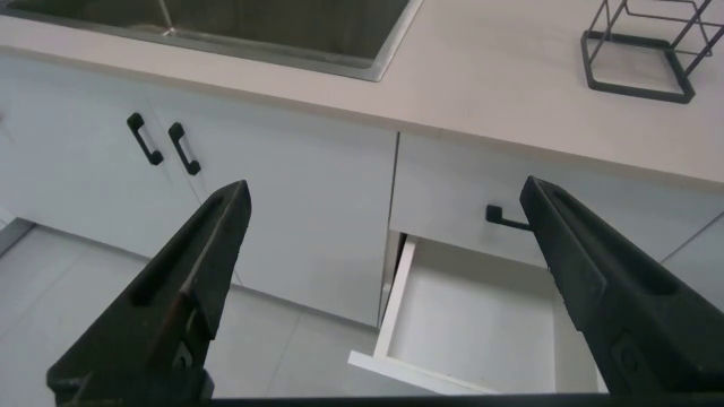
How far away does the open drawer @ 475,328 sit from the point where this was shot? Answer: It's 69 centimeters away.
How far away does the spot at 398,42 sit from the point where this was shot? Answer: It's 52 centimeters away.
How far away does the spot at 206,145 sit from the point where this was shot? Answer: It's 57 centimeters away.
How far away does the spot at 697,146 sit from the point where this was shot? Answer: It's 40 centimeters away.
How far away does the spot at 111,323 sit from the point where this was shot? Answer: It's 7 centimeters away.
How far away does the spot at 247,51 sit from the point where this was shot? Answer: It's 48 centimeters away.
